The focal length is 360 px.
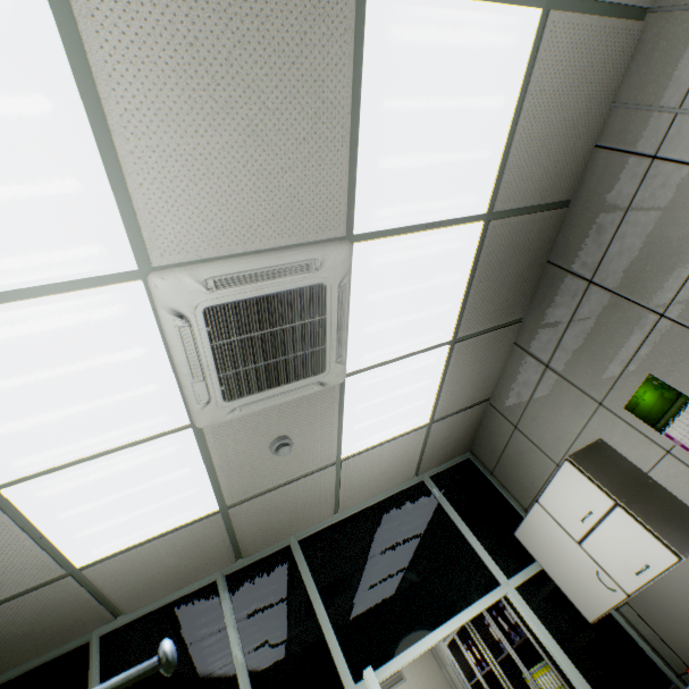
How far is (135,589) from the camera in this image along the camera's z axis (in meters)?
2.84

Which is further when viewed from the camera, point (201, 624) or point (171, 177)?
point (201, 624)

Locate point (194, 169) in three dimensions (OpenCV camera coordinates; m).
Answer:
(-0.60, -0.69, 1.44)

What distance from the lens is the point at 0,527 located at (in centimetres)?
194

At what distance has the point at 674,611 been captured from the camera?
2.72m

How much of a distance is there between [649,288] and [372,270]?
5.91ft

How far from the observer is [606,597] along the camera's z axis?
8.96 ft

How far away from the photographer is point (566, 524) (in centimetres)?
288

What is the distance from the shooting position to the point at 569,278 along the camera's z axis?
111 inches

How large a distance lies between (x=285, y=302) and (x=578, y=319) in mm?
2300

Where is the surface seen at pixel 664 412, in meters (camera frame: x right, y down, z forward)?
(2.13, 0.46, 2.46)

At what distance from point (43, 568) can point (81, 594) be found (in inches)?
19.5

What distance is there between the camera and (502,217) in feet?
7.98

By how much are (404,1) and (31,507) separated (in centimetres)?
304

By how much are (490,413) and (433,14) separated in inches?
135

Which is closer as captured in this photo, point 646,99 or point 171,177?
point 171,177

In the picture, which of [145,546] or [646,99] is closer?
[646,99]

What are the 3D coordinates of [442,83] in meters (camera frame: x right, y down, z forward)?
(0.45, -1.22, 1.72)

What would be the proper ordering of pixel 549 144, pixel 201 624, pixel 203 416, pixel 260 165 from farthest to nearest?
pixel 201 624
pixel 549 144
pixel 203 416
pixel 260 165

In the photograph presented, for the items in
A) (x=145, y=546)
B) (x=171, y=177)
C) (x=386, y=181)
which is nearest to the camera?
(x=171, y=177)

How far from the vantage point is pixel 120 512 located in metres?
2.30

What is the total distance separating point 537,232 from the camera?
8.76ft

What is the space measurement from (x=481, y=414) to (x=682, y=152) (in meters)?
2.70
